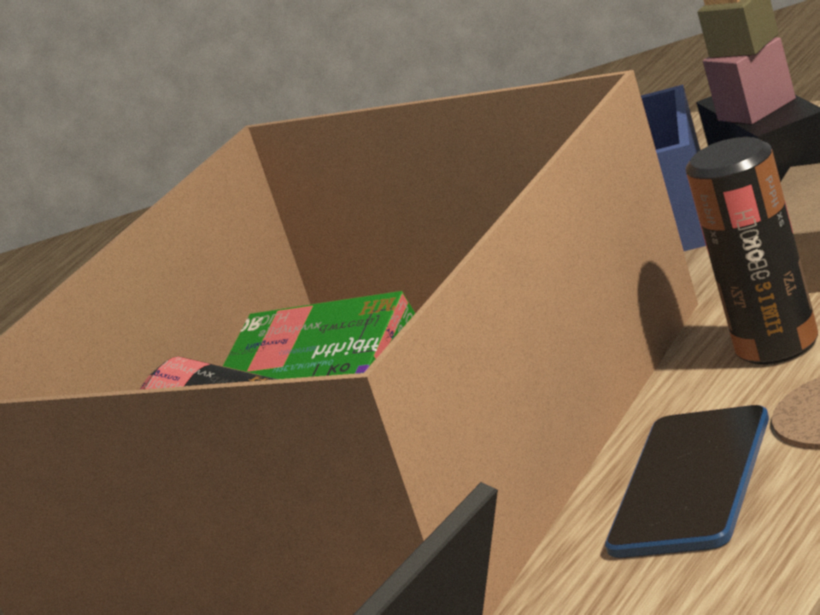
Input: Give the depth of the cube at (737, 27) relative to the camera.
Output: It's about 1.5 metres away.
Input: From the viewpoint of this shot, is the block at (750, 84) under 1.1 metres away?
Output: No.
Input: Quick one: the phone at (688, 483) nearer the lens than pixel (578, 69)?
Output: Yes.
